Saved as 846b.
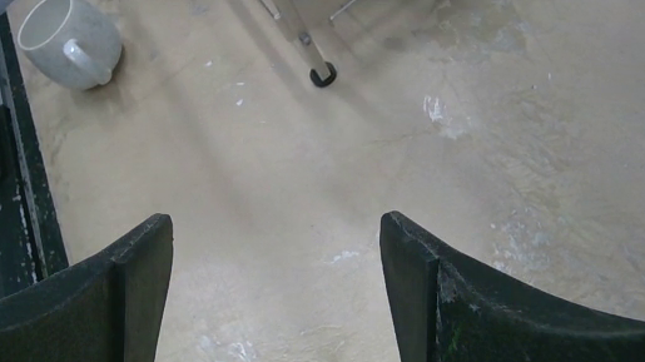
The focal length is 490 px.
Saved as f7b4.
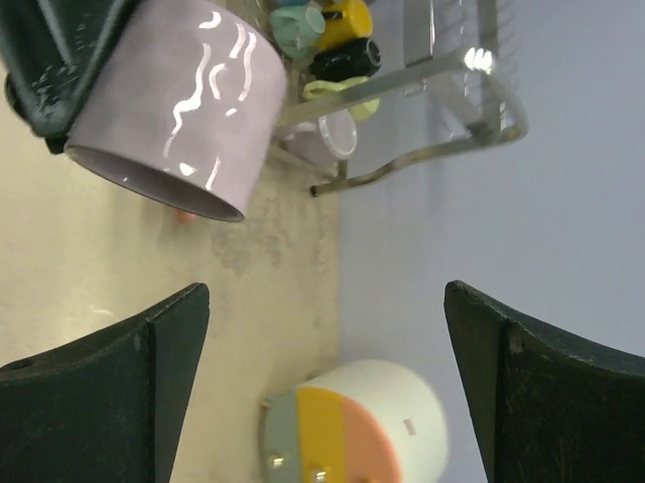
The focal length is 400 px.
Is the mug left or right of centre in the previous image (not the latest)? left
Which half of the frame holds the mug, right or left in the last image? left
